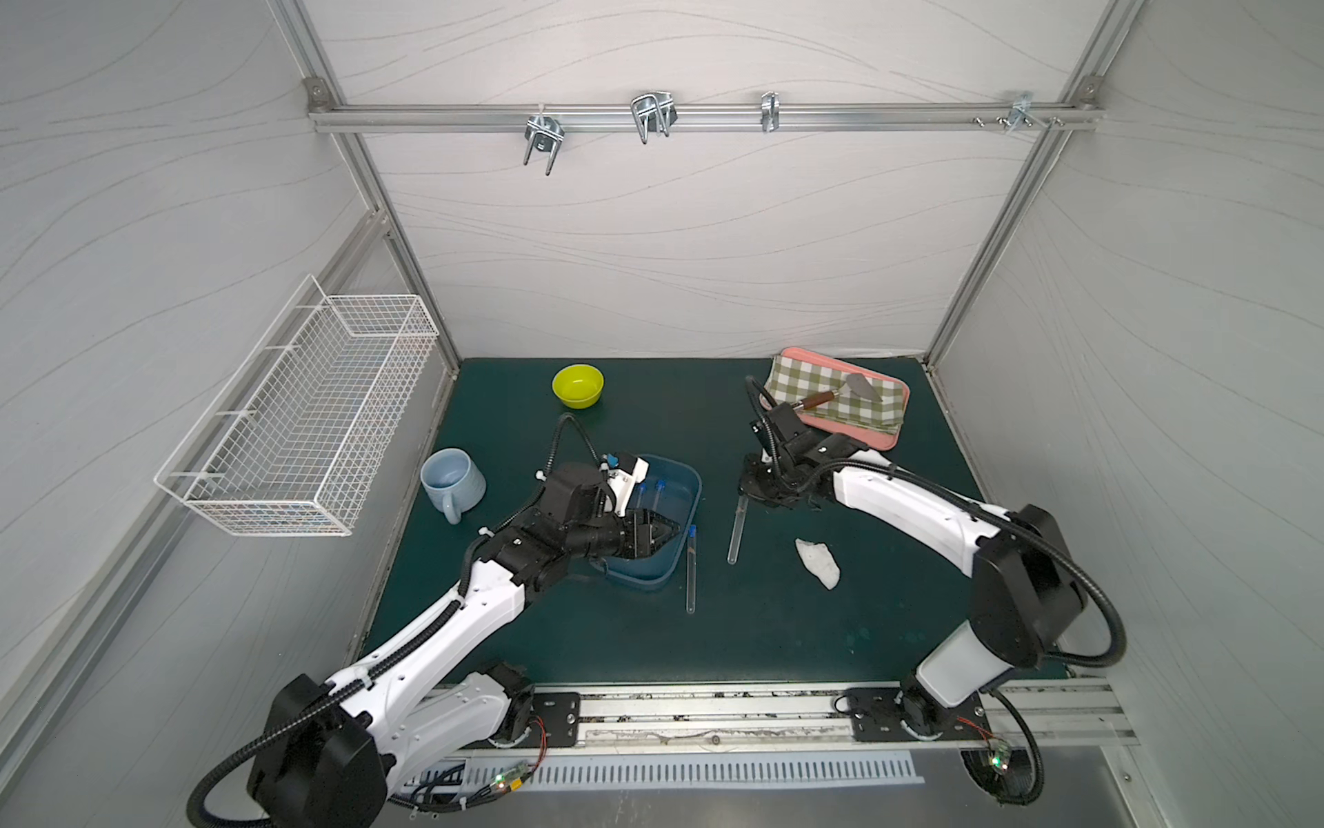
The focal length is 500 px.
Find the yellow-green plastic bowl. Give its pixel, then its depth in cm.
(577, 386), 115.1 cm
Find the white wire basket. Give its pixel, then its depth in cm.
(293, 444), 69.1 cm
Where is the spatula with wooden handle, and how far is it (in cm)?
(858, 383), 118.6 cm
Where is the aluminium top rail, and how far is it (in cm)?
(1034, 115), 76.2 cm
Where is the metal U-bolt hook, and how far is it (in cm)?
(544, 132), 81.6 cm
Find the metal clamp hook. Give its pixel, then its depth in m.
(658, 107), 0.770 m
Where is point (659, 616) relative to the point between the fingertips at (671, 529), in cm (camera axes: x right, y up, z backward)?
-2.2, -17.1, -9.4
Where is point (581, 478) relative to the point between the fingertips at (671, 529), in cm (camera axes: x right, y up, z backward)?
-11.0, 9.8, 14.4
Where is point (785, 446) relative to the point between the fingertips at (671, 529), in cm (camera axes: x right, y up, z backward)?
15.4, 13.3, 8.5
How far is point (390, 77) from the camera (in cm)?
79.8
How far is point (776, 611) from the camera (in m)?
0.857
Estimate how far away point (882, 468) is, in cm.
59.2
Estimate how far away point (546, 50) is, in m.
0.772
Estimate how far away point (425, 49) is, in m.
0.772
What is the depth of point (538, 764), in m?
0.714
